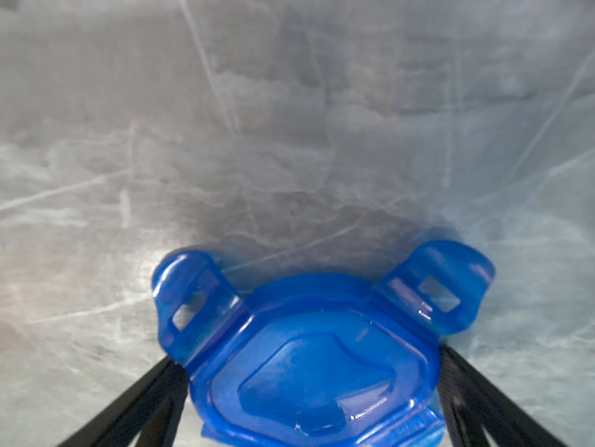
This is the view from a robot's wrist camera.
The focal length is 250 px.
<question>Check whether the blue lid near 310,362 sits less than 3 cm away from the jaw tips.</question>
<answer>Yes.</answer>
